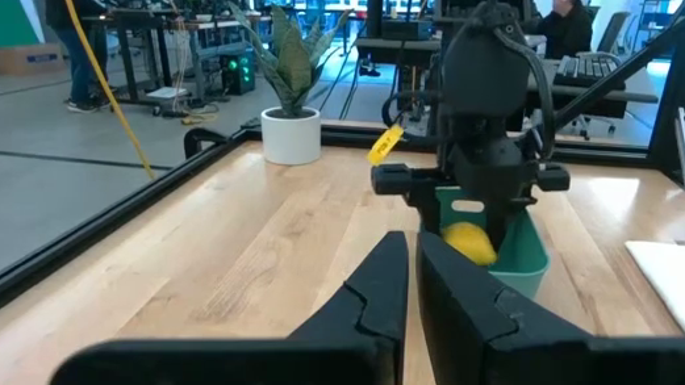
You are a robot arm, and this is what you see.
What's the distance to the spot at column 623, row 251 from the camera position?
Its depth is about 43.5 cm.
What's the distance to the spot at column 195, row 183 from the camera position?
Its depth is about 61.1 cm.
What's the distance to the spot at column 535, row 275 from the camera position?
Its depth is about 30.4 cm.
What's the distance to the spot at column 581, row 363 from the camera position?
Its depth is about 3.6 cm.
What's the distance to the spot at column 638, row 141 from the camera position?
Its depth is about 76.1 cm.
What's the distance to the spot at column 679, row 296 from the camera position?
Its depth is about 35.4 cm.
